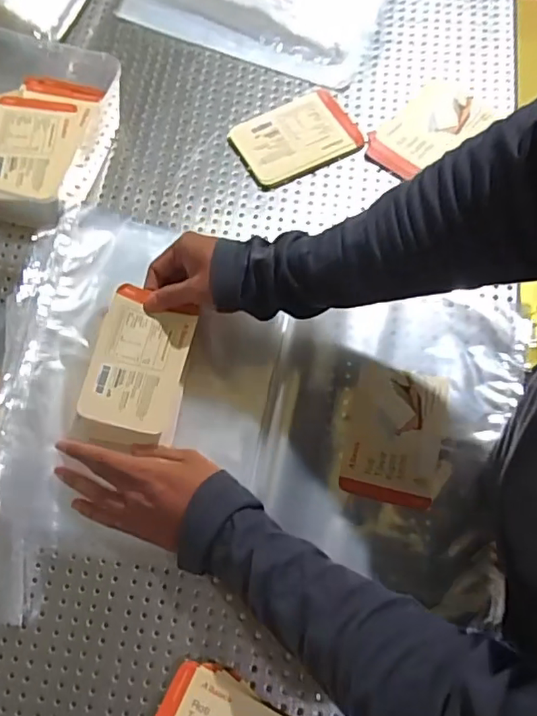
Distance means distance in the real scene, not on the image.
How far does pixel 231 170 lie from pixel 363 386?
0.289 m

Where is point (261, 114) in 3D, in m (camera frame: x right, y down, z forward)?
(-0.016, -0.274, 0.665)

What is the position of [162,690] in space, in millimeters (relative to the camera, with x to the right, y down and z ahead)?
(-91, 280, 415)

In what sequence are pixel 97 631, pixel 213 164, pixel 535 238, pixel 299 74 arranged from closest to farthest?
pixel 535 238, pixel 97 631, pixel 213 164, pixel 299 74

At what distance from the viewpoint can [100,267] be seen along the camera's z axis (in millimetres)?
540

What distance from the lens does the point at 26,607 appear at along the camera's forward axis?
1.410ft

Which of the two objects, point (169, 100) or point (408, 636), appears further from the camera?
point (169, 100)

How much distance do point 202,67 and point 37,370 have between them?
1.417 ft

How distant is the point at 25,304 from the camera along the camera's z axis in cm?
50.3

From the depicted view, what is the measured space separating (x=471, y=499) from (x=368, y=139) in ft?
1.339

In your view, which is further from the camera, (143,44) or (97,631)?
(143,44)

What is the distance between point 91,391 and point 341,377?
0.236 meters

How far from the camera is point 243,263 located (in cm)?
46.6

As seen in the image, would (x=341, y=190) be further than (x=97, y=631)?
Yes

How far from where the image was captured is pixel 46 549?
45.0 cm

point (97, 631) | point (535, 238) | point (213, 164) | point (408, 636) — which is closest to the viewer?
point (408, 636)

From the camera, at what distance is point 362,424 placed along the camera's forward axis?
51.9 centimetres

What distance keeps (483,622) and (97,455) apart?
1.156ft

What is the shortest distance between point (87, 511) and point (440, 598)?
1.034ft

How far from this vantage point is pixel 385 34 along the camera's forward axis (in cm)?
71.7

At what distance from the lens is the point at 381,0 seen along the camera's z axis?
73.8 centimetres

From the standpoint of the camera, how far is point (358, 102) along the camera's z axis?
0.677 m

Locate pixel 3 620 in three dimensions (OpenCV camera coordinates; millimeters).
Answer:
(-232, 230, 423)
